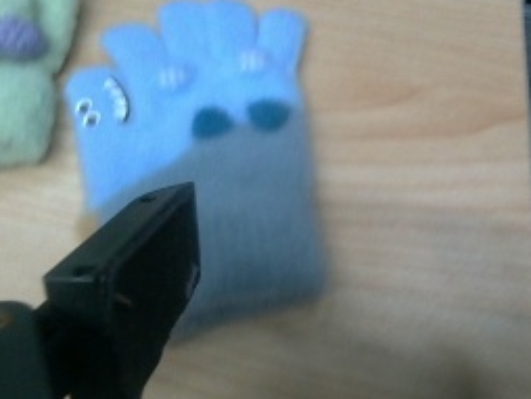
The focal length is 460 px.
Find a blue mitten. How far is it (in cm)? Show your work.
Location: (189, 115)
Edge pixels: (85, 173), (310, 157)
Apparent span = √((310 − 85)² + (173 − 157)²) = 226 px
Physical span ≈ 7.0 cm
Depth = focal length × physical span ÷ apparent span = 460 × 7.0 ÷ 226 = 14.2 cm
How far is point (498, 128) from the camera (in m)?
0.16
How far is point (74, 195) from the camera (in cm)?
14.3
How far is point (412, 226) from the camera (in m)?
0.14
